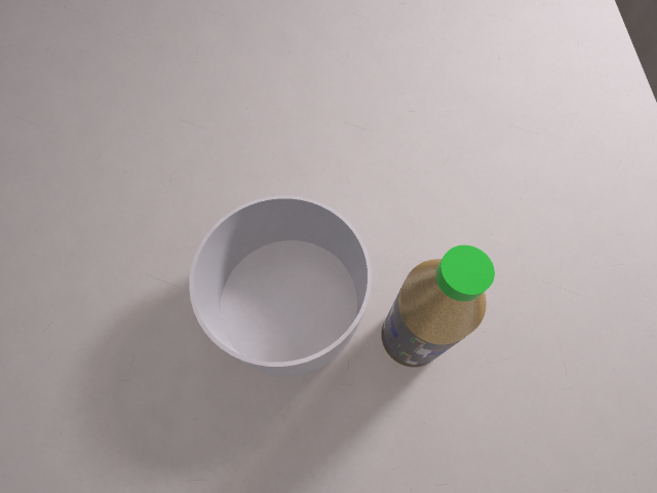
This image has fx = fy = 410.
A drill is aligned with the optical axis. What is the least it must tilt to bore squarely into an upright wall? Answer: 65 deg
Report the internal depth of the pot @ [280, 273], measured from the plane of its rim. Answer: 3 in
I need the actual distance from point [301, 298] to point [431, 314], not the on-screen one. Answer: 7 in
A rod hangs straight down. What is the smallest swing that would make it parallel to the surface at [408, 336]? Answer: 0 deg
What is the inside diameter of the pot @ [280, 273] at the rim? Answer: 5 in
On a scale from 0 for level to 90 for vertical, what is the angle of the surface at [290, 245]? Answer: 2 deg
